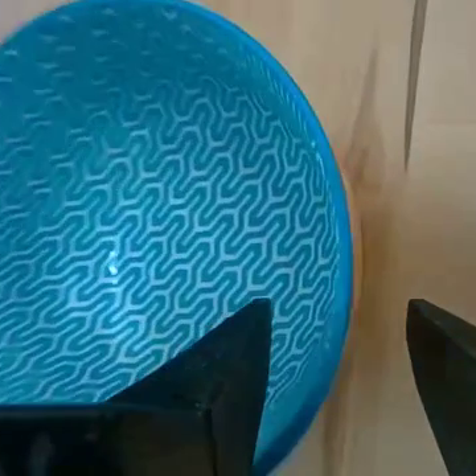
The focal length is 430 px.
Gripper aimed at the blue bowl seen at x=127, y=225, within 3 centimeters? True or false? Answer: False
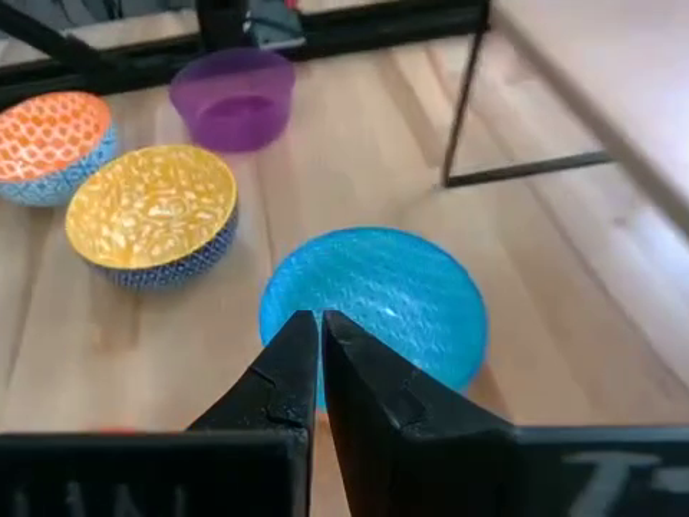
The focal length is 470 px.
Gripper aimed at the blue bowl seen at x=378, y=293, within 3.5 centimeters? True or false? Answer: False
